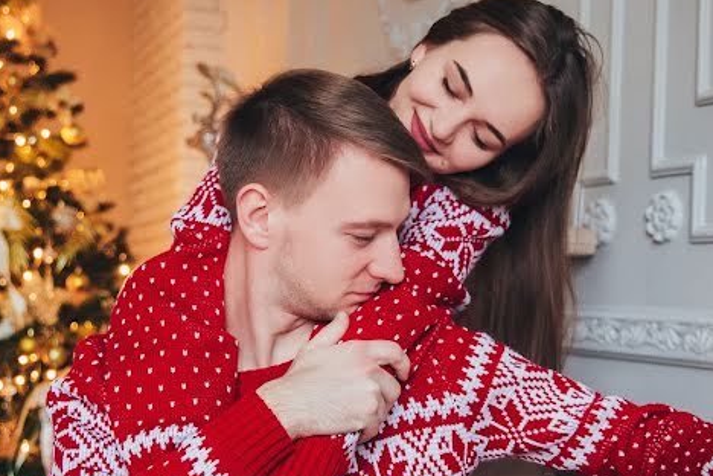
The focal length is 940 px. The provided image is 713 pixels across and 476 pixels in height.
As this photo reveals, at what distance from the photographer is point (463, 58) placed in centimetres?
150

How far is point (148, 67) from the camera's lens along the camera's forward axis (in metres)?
5.37

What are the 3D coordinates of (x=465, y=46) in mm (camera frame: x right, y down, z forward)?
(172, -299, 1520)

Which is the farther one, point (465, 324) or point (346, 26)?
point (346, 26)

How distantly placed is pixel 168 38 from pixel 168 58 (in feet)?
0.34

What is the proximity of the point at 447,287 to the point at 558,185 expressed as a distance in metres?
0.32

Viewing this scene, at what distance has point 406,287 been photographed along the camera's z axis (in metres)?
1.32

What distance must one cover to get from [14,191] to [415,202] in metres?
2.16

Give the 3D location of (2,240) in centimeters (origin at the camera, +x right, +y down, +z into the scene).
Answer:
(-113, 1, 299)

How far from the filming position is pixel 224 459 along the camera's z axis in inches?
39.9

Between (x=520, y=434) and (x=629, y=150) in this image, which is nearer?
(x=520, y=434)

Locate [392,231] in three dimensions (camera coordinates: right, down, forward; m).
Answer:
(0.05, -0.01, 1.26)

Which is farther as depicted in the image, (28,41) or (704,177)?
(28,41)

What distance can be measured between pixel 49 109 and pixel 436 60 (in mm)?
2238

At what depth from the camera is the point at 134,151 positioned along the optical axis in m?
5.60

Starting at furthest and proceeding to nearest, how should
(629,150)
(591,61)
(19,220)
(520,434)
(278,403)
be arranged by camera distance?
(19,220) > (629,150) > (591,61) > (520,434) > (278,403)

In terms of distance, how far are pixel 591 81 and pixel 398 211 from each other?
53cm

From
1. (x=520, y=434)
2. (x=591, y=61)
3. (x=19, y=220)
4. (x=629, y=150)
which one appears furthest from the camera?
(x=19, y=220)

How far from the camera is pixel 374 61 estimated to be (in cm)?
324

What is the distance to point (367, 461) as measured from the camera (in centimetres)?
123

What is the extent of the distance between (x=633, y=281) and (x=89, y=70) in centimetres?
446

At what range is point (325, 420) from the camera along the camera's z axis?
1080 millimetres

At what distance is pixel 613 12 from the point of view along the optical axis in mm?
1986
